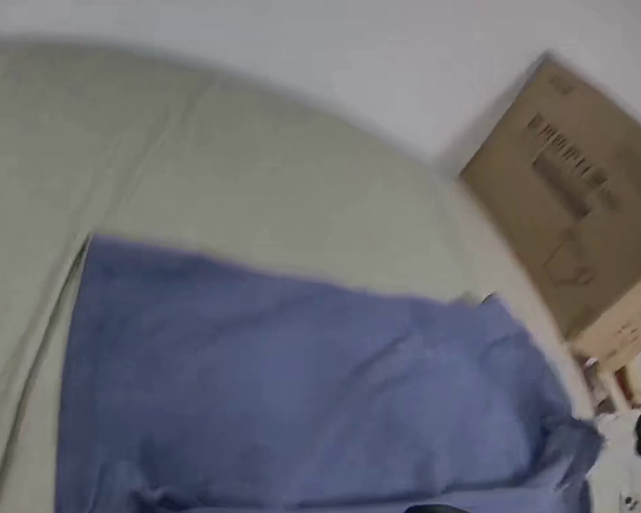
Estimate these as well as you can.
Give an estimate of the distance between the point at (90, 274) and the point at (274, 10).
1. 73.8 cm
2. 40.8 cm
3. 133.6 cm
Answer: 1. 73.8 cm
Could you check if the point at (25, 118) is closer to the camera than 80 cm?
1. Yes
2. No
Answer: 1. Yes
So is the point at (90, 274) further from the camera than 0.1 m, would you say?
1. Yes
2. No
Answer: 1. Yes
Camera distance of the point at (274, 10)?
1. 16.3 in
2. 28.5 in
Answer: 2. 28.5 in
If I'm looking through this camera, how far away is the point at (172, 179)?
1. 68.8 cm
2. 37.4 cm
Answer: 2. 37.4 cm
